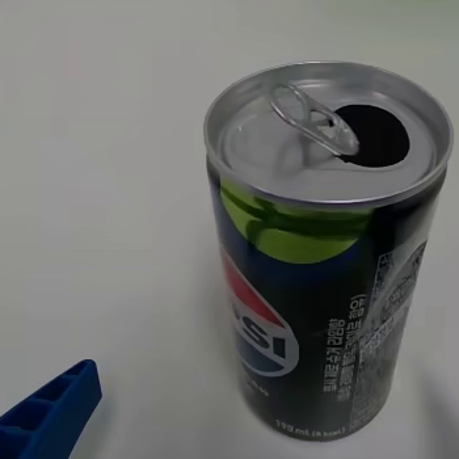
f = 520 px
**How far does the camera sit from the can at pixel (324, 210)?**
~9.3 centimeters

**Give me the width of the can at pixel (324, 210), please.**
~4.7 centimeters

